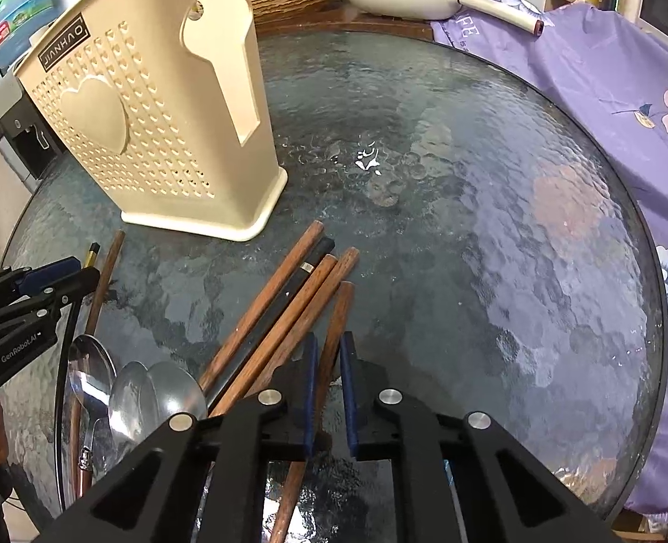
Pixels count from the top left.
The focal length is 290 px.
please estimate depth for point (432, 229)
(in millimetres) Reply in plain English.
Roughly 163 millimeters from the viewpoint.
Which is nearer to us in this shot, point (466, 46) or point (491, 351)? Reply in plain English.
That would be point (491, 351).
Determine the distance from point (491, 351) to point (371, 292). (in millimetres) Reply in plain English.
roughly 70 millimeters
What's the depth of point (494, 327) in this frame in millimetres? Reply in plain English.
132 millimeters or so.
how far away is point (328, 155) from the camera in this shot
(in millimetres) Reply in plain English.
202 millimeters, roughly.
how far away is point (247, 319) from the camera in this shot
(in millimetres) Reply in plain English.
Roughly 137 millimeters.
